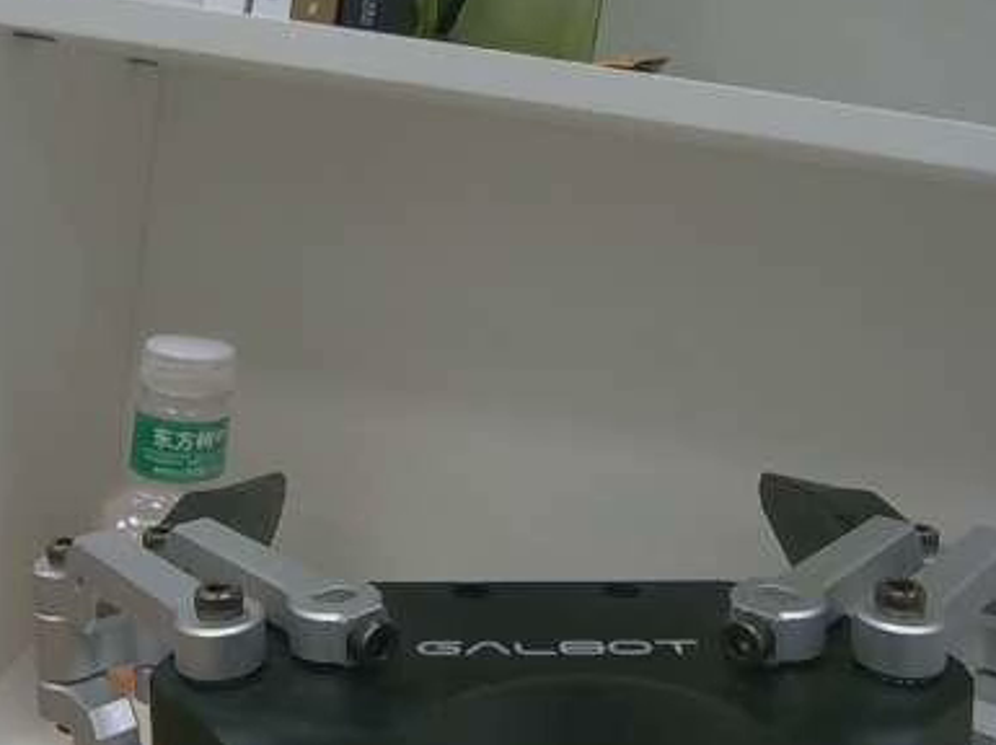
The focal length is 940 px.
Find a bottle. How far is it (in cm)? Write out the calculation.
Location: (190, 373)
Edge pixels: (129, 426), (230, 450)
Apparent size = sqrt((230 - 129)^2 + (450 - 426)^2) = 104 px
Real size ≈ 4.2 cm
Distance from the camera = focal length * real size / apparent size = 940 * 4.2 / 104 = 38.0 cm
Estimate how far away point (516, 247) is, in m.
0.56
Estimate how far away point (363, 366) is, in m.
0.57
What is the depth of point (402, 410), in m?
0.57
